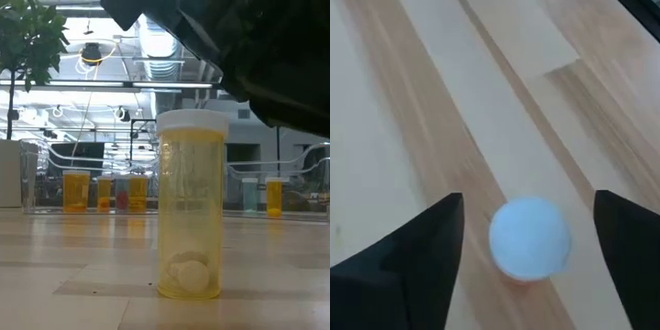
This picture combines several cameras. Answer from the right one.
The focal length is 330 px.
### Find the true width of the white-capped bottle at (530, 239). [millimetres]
27

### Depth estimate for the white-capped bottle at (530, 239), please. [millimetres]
106

